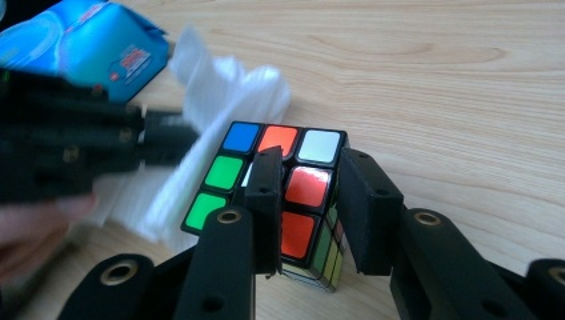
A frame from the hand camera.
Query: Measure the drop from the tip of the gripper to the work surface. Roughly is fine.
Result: 2 inches.
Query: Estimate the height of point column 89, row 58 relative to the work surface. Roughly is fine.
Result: 2 inches.
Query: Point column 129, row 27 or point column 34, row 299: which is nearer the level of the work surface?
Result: Point column 34, row 299.
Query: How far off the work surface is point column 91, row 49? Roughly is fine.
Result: 2 inches.
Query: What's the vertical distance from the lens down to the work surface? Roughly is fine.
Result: 6 inches.
